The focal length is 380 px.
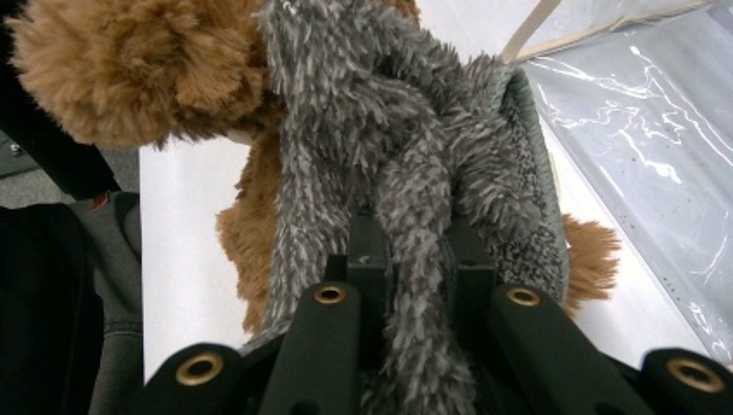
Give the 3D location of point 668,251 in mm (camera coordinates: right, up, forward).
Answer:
(175, -26, 216)

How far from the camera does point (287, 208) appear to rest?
0.345 feet

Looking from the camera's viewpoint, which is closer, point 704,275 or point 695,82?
point 704,275

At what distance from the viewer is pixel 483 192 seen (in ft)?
0.337

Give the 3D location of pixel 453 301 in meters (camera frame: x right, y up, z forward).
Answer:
(0.018, -0.019, 0.075)

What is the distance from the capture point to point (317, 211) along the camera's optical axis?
101mm

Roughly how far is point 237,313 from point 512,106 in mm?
177

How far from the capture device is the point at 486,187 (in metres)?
0.103

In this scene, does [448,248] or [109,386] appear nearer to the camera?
[448,248]

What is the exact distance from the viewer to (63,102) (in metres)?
0.111

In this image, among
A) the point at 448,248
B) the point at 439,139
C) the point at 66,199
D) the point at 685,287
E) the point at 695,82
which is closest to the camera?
the point at 448,248

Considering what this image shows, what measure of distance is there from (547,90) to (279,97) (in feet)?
0.788

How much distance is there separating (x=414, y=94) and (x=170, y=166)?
222 millimetres

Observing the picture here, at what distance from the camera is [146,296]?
22.1cm

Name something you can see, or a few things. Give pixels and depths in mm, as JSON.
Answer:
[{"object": "cloth", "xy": [415, 208], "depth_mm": 88}]

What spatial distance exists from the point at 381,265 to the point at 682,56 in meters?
0.348

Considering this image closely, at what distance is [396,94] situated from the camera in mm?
100

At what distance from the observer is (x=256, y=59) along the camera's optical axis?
10.4 cm
